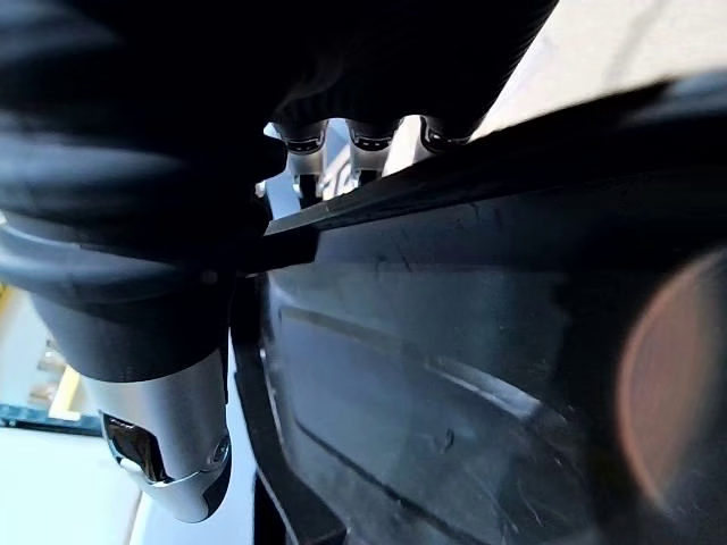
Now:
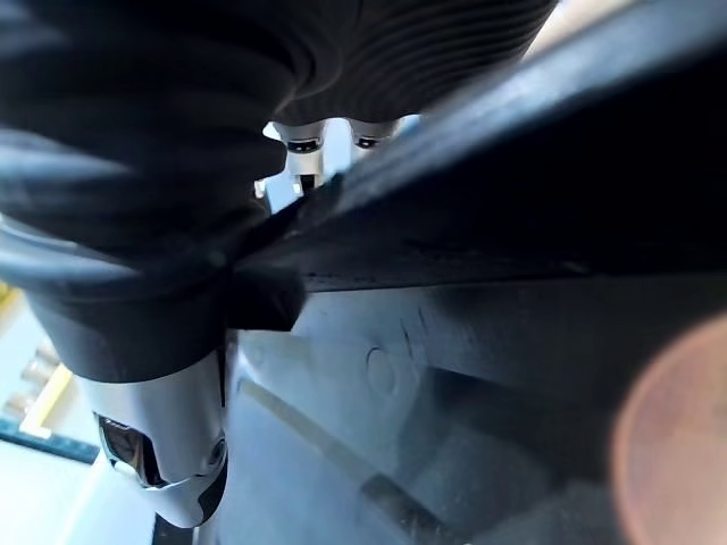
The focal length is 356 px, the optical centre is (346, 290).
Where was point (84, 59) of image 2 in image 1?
on the gripper
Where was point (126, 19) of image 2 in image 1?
on the gripper
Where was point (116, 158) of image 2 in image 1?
on the gripper
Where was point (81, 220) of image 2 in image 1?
on the gripper
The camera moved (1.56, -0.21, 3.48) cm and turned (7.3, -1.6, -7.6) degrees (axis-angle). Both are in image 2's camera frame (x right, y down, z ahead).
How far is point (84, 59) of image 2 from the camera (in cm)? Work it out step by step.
Same point in image 1: it moves with the camera, so can't triangulate
Depth ≈ 3.9 cm
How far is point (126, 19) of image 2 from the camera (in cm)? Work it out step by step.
Same point in image 1: it moves with the camera, so can't triangulate
Depth ≈ 3.8 cm
